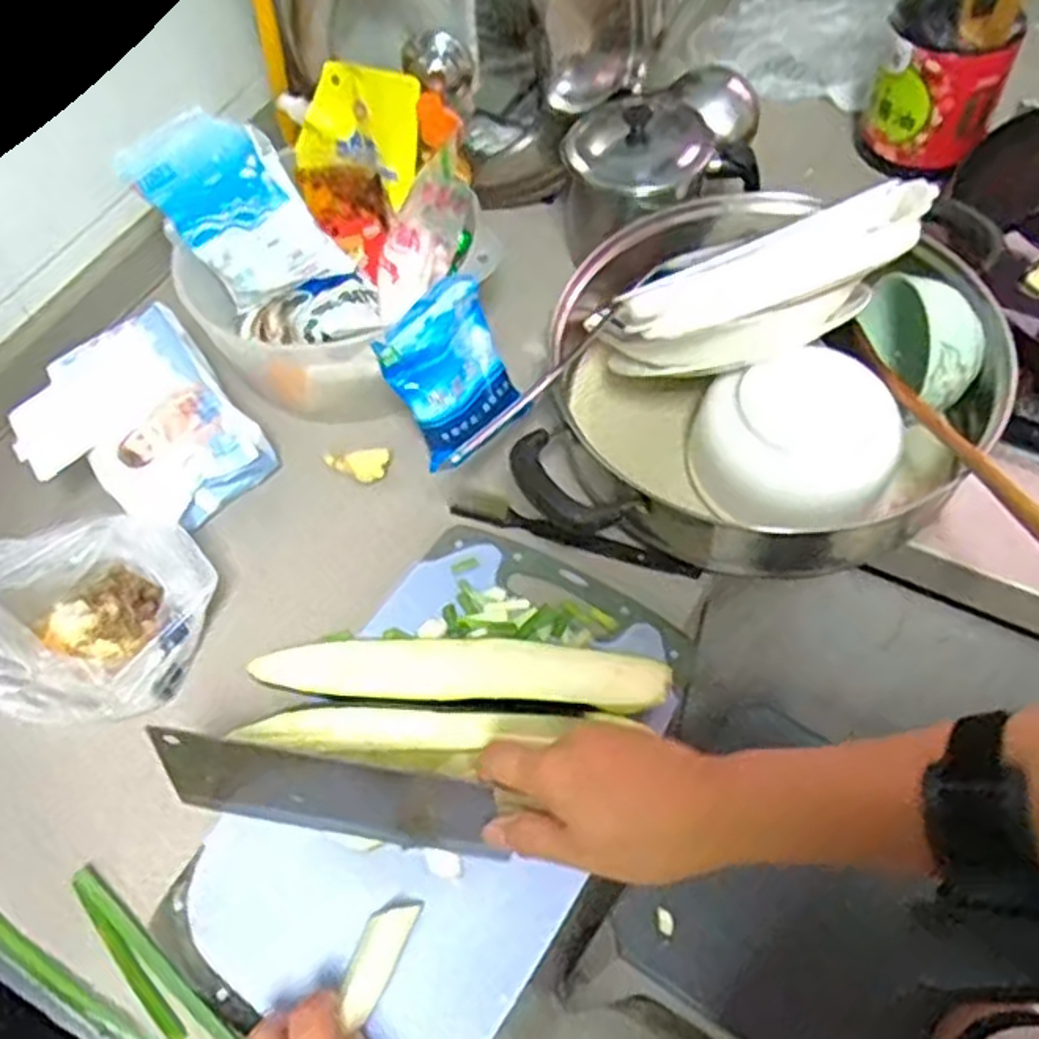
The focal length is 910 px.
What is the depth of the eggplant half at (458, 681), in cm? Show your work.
Edges: (253, 660), (672, 681)
True size: about 27.5 cm
Size in the image = sqrt((672 - 253)^2 + (681 - 660)^2) = 420 px
Depth = focal length * true size / size in the image = 910 * 27.5 / 420 = 59.6 cm
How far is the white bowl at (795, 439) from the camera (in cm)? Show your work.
Edges: (687, 438), (903, 438)
True size: about 15.4 cm
Size in the image = 903 - 687 = 216 px
Depth = focal length * true size / size in the image = 910 * 15.4 / 216 = 64.9 cm
